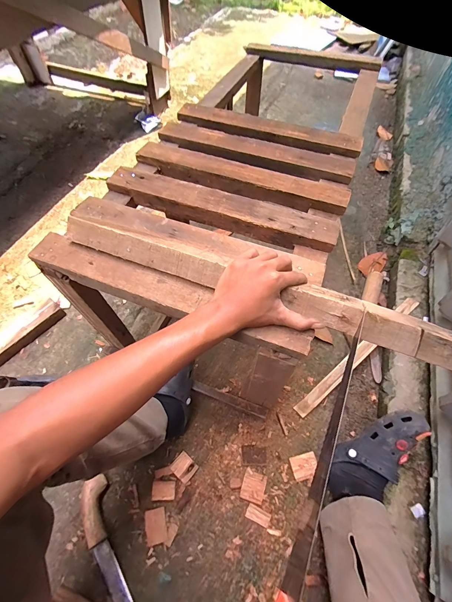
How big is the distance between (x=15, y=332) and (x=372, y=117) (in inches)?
78.23

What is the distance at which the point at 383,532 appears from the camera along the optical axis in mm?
510

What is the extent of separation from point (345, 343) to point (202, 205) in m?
0.59

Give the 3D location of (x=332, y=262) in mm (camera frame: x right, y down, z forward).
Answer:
(384, -138, 1016)

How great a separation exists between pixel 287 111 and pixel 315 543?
74.10 inches

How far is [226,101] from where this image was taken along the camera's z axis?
84.7 centimetres

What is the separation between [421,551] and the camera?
54.6cm

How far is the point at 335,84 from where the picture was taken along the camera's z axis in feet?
6.10

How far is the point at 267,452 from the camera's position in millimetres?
694

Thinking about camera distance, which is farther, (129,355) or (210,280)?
(210,280)

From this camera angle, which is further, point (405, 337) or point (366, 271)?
point (366, 271)

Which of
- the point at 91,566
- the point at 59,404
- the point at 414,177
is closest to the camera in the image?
the point at 59,404

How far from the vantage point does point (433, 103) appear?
1.34 m

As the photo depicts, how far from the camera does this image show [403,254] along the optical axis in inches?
38.02

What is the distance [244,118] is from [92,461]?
780 millimetres

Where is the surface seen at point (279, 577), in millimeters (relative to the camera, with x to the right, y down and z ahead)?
(109, 560, 571)

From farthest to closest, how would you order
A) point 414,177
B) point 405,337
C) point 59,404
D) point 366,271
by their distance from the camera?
point 414,177, point 366,271, point 405,337, point 59,404

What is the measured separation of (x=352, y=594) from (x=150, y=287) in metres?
0.57

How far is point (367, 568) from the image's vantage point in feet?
1.50

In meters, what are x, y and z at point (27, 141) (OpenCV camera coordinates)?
(-0.992, -0.796, 1.411)

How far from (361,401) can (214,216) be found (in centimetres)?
62.7

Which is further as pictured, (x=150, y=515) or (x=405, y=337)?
(x=150, y=515)

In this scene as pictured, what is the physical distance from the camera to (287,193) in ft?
1.82
